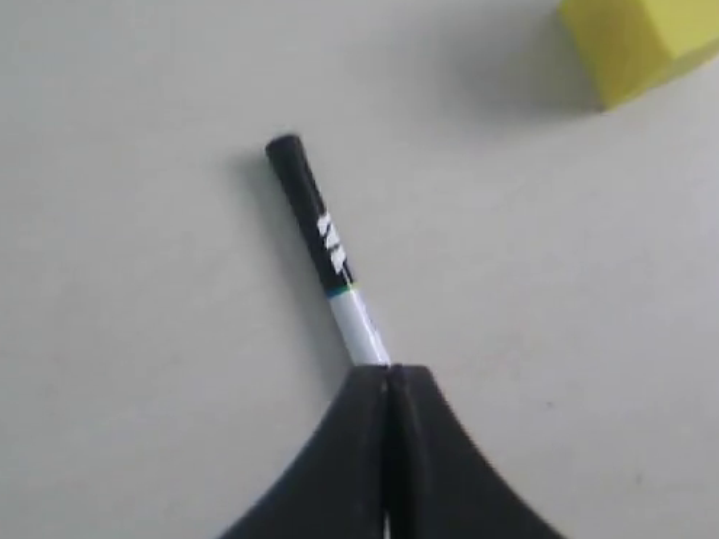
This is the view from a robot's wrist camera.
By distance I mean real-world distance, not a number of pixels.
I want to know how far the spot at (63, 355) is from the spot at (593, 313).
Answer:
0.238 m
Is the spot at (224, 445) less than 0.42 m out from the lens? Reply YES or NO.
Answer:
YES
What distance is the spot at (557, 289) from the camera at?
Answer:
0.336 m
For this image, determine the depth of the spot at (63, 355).
Answer:
0.315 m
From the spot at (157, 288), how far is the spot at (222, 143)?
Answer:
0.073 m
From the camera, how far is the spot at (593, 313)?
Answer:
0.336 m
